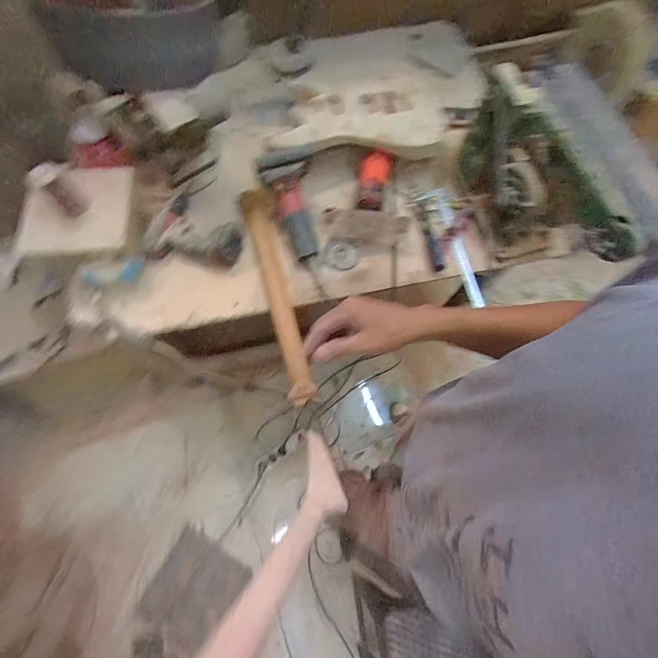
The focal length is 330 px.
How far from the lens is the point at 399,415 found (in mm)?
1351

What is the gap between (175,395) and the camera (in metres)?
1.418

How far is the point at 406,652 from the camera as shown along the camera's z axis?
29.70 inches

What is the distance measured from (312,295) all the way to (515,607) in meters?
0.622

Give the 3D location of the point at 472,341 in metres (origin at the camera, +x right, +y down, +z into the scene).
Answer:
(0.179, 0.015, 0.417)

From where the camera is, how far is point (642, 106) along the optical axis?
46.48 inches

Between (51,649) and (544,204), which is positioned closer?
(544,204)

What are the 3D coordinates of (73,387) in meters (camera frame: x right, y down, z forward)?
(-1.003, 0.230, 1.302)

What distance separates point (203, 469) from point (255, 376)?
0.464 meters

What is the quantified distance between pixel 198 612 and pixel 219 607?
0.069 m

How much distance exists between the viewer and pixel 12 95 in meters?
0.847

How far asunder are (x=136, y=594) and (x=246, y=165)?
1.441m

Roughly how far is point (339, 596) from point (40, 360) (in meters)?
1.369

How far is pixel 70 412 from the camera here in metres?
1.304

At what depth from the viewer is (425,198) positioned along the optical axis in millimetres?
837

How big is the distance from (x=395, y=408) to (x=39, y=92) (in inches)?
57.68

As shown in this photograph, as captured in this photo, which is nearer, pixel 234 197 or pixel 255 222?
pixel 255 222

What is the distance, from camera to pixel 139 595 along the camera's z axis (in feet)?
3.729

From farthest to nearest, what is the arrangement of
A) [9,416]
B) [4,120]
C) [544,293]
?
[544,293] → [9,416] → [4,120]

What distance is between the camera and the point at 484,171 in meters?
0.766

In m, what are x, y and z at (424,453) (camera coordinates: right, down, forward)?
(0.116, 0.151, 0.404)

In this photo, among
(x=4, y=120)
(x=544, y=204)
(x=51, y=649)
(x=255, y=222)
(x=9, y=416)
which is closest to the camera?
(x=544, y=204)
